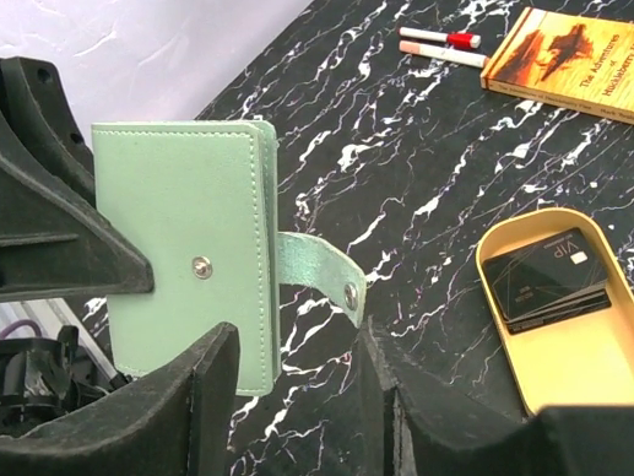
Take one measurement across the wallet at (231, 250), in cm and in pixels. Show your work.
True size ≈ 10.3 cm
Edges: (223, 122), (241, 394)
Apparent size = √((241 - 223)² + (394 - 122)²) = 273 px
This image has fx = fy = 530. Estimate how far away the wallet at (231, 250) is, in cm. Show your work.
Depth = focal length · true size / apparent size = 530 · 10.3 / 273 = 20.0 cm
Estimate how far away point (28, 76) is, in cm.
23.0
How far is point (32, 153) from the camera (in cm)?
23.2
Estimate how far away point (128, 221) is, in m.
0.205
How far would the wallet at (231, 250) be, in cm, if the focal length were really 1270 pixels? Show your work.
Depth = focal length · true size / apparent size = 1270 · 10.3 / 273 = 47.9 cm
